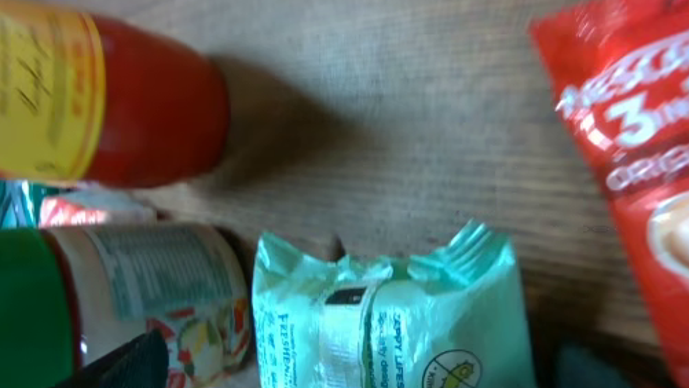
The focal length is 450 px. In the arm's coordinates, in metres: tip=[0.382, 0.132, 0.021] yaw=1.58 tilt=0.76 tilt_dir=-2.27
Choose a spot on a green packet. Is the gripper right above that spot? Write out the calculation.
Green packet: at (395, 350)
Where the gripper would land: (357, 356)
Error right in the image ≈ 0.011 m
Error up in the image ≈ 0.005 m
Image right, in the arm's axes = (cos(yaw), sin(yaw)) = (cos(1.58), sin(1.58)) = (-0.009, 1.000)
Image up, in the arm's axes = (-sin(yaw), cos(yaw)) = (-1.000, -0.009)
Move = error right × image right + error up × image up = 0.011 × (-0.009, 1.000) + 0.005 × (-1.000, -0.009) = (-0.005, 0.011) m
New position = tip + move = (0.382, 0.132) + (-0.005, 0.011) = (0.377, 0.143) m
Distance to move = √((-0.005)² + 0.011²) = 0.012 m
Lined up (within 0.02 m)? 0.012 < 0.02, so yes
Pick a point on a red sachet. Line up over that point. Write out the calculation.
Red sachet: at (645, 54)
Where the gripper would land: (357, 356)
Error right in the image ≈ 0.052 m
Error up in the image ≈ 0.062 m
Image right, in the arm's axes = (cos(yaw), sin(yaw)) = (cos(1.58), sin(1.58)) = (-0.009, 1.000)
Image up, in the arm's axes = (-sin(yaw), cos(yaw)) = (-1.000, -0.009)
Move = error right × image right + error up × image up = 0.052 × (-0.009, 1.000) + 0.062 × (-1.000, -0.009) = (-0.062, 0.051) m
New position = tip + move = (0.382, 0.132) + (-0.062, 0.051) = (0.320, 0.183) m
Distance to move = √((-0.062)² + 0.051²) = 0.080 m
Lined up before the move (within 0.02 m)? 0.080 ≥ 0.02, so no
